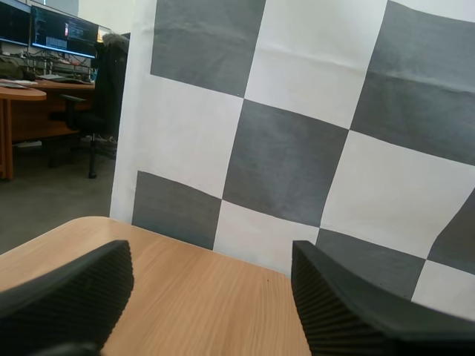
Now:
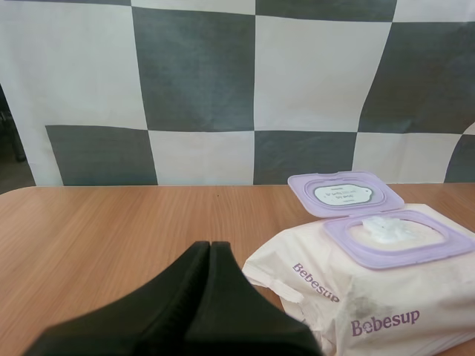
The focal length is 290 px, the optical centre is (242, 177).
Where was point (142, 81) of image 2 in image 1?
[231, 158]
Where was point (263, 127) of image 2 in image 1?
[329, 226]
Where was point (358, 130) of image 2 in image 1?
[428, 258]
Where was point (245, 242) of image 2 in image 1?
[287, 345]
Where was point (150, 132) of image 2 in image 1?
[223, 202]
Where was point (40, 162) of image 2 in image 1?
[121, 198]
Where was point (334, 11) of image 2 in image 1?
[427, 145]
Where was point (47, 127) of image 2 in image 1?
[139, 172]
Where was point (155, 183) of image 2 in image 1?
[210, 248]
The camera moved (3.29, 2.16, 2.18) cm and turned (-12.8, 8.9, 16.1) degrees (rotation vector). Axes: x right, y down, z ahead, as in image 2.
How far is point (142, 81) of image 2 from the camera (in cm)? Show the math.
In image 1: (231, 158)
Lens distortion: small
Without the rotation = (231, 158) rotated by (12.8, -8.9, -16.1) degrees = (170, 101)
Disparity in x = 170 - 142 = 28 px
Pixels from centre = 170 - 242 = -72 px
Depth = (focal length × move right - pixels from centre × move ahead) / disparity = (290 × 3.29 - (-72) × 2.18) / 28 = (954.1 - (-156.96)) / 28 = 1111.06 / 28 = 39.7 cm
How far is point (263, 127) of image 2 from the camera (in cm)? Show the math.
In image 1: (329, 226)
Lens distortion: small
Without the rotation = (329, 226) rotated by (12.8, -8.9, -16.1) degrees = (283, 142)
Disparity in x = 283 - 263 = 20 px
Pixels from centre = 283 - 242 = 41 px
Depth = (focal length × move right - pixels from centre × move ahead) / disparity = (290 × 3.29 - 41 × 2.18) / 20 = (954.1 - 89.38) / 20 = 864.72 / 20 = 43.2 cm
